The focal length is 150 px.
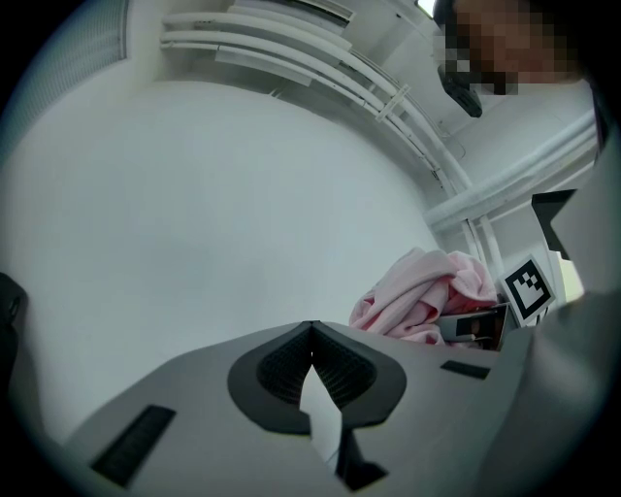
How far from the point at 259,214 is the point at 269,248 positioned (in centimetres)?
13.1

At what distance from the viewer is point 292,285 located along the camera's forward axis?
0.473 meters

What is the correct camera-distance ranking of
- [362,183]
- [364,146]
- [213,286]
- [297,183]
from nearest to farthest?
[213,286] → [297,183] → [362,183] → [364,146]

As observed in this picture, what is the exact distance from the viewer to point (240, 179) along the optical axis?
503 millimetres

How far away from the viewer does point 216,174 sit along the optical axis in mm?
463

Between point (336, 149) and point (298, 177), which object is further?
point (336, 149)

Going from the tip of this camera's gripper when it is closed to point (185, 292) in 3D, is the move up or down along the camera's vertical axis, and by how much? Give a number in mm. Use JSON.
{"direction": "down", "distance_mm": 64}

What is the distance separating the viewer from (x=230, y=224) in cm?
43.8

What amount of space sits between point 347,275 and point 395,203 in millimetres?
812

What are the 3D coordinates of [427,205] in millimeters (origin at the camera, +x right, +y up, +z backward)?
(1411, 542, -1464)

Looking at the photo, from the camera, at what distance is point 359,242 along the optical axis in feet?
2.275

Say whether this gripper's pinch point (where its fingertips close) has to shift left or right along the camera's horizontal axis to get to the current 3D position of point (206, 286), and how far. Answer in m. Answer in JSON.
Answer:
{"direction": "left", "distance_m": 0.301}

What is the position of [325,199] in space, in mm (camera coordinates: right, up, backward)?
(70, 242, -678)

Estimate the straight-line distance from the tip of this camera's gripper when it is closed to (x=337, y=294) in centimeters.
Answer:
45.7

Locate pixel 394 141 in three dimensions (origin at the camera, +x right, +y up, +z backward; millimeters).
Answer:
(1112, 1452, -1534)

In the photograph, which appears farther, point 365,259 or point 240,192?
point 365,259

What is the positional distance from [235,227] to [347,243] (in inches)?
18.37

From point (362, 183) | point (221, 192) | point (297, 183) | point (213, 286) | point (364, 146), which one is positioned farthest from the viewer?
point (364, 146)

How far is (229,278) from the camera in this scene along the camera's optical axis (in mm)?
391

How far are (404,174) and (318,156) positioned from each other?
1243 mm

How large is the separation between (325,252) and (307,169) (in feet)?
1.456

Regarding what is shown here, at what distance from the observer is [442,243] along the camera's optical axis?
137.7cm

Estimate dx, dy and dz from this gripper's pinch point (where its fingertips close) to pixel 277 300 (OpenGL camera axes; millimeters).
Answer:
(-110, -104, -326)

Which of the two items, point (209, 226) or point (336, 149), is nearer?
point (209, 226)

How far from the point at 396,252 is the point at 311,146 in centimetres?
82.9

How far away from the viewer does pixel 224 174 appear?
1.567ft

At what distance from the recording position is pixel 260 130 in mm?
638
